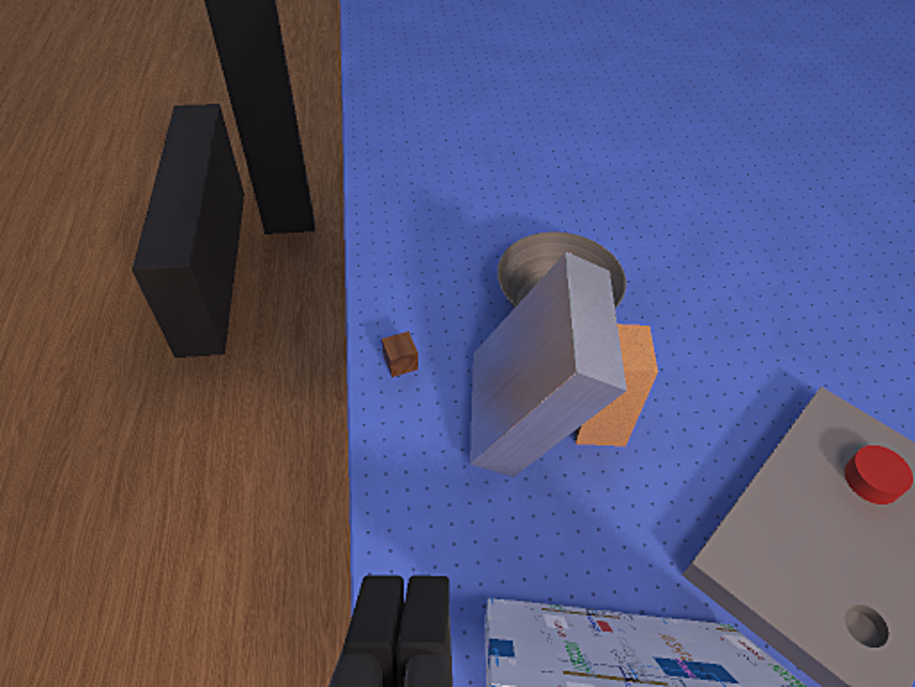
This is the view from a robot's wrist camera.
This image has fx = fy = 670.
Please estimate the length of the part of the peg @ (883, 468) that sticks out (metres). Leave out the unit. 0.017
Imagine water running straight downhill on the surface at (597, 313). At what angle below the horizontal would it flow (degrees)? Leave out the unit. 26
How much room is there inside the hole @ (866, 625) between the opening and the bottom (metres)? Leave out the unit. 0.012
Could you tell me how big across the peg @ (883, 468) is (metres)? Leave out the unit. 0.039
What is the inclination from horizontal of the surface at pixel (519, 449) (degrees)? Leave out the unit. 90
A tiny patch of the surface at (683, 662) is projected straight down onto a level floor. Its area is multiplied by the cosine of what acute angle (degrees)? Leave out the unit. 58
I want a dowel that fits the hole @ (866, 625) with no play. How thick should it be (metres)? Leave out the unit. 0.027
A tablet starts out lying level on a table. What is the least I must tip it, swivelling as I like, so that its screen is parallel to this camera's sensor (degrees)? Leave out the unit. 39
